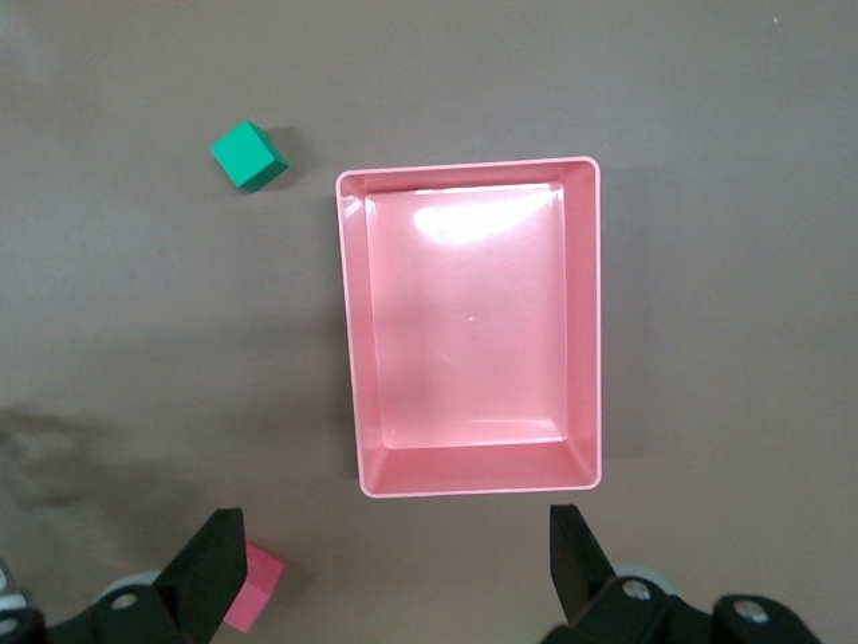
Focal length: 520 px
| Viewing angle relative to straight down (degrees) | 10 |
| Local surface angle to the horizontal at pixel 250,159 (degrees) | 2 |
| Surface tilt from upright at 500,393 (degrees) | 89 |
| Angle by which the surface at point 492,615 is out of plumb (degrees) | 90 |
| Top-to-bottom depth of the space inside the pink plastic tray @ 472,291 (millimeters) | 96 |
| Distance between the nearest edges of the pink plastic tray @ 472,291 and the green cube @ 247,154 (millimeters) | 75 |
